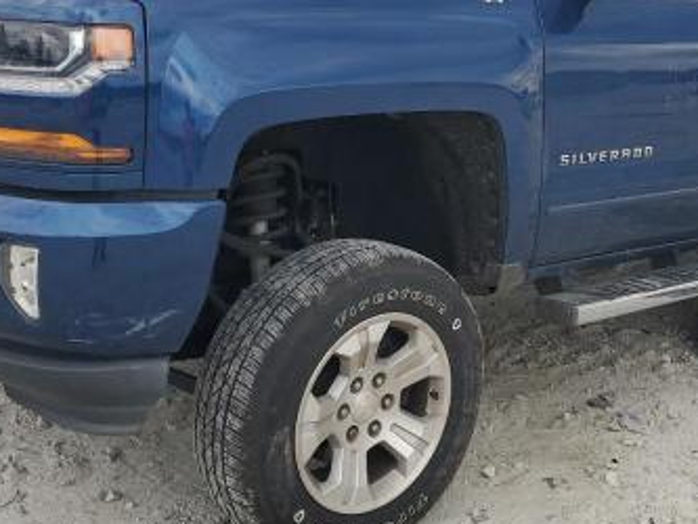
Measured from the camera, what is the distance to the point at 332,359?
2770 mm

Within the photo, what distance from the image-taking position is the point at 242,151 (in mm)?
2737

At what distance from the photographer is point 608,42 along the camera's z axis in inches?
125

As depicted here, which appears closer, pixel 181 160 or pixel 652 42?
pixel 181 160

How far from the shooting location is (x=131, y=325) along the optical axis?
8.19 ft

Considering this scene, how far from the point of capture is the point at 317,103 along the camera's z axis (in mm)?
2606

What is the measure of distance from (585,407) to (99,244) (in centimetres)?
206

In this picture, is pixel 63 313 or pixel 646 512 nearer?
pixel 63 313

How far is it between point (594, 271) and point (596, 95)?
0.69 meters

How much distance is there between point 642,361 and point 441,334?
1651mm

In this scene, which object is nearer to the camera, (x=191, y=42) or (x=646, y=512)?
(x=191, y=42)

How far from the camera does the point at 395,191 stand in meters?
3.34

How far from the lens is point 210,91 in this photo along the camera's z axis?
7.98 ft

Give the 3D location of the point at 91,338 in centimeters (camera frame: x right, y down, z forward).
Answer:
(-57, 17, 250)

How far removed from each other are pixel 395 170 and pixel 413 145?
0.11m

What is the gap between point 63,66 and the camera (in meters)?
2.37

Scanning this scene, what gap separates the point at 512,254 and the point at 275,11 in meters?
1.07

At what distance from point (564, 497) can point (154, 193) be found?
1.55 m

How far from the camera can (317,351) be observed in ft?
8.64

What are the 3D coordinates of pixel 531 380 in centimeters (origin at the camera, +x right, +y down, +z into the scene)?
(68, 44, 407)

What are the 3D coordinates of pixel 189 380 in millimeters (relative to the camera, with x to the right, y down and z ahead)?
(-398, 295, 2832)
